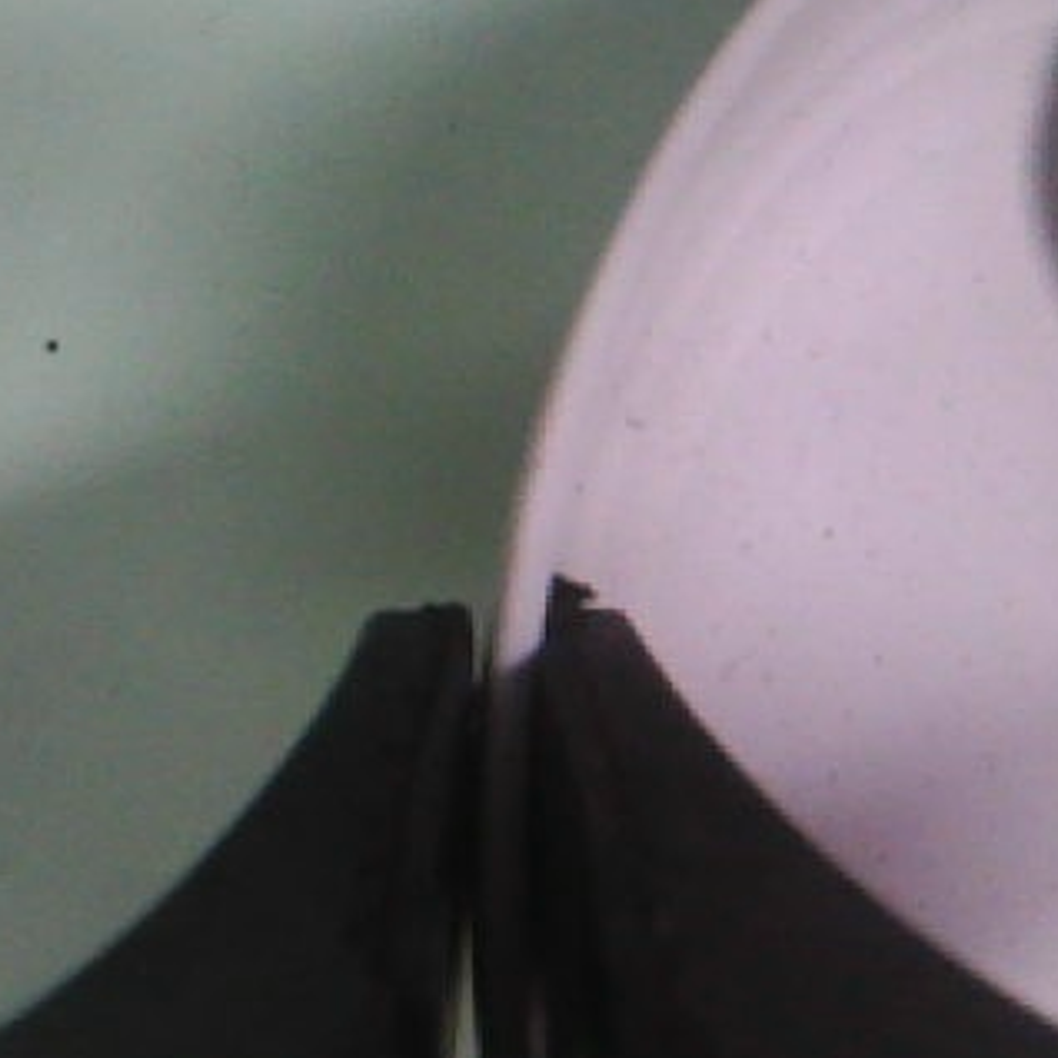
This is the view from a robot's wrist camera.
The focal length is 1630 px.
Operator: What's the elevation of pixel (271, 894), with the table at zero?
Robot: 123 mm
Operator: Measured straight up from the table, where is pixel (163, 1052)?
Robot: 135 mm
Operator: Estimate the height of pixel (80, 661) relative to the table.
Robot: 0 mm
